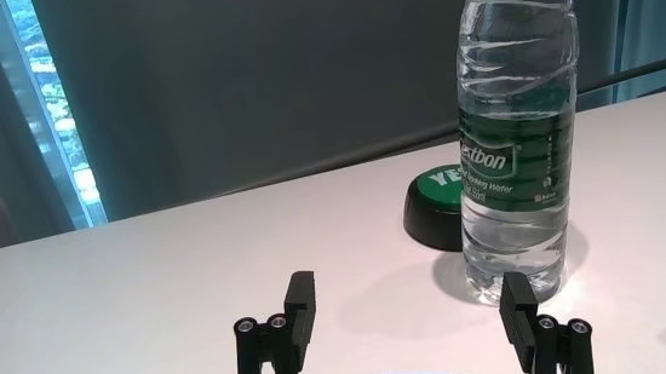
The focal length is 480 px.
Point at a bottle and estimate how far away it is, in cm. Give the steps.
Location: (517, 49)
Edge pixels: (458, 91), (575, 91)
Apparent size = 575 - 458 = 117 px
Real size ~ 5.8 cm
Depth = focal length * real size / apparent size = 480 * 5.8 / 117 = 23.8 cm
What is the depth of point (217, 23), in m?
0.81
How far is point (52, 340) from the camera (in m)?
0.29
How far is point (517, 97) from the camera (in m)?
0.23
